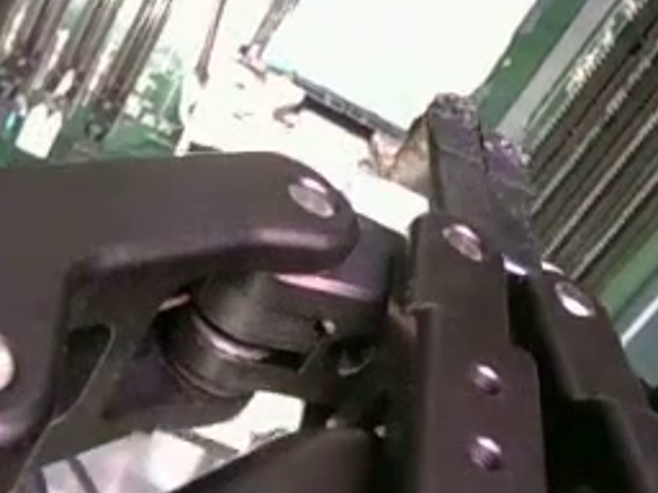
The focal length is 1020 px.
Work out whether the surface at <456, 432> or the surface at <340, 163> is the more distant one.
Looking at the surface at <456, 432> and the surface at <340, 163>, the one further back is the surface at <340, 163>.
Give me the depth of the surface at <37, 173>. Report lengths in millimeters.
The camera is separated from the surface at <37, 173> by 94 millimeters.
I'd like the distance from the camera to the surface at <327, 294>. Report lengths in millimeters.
Relative to the camera, the surface at <327, 294> sits at a depth of 110 millimeters.
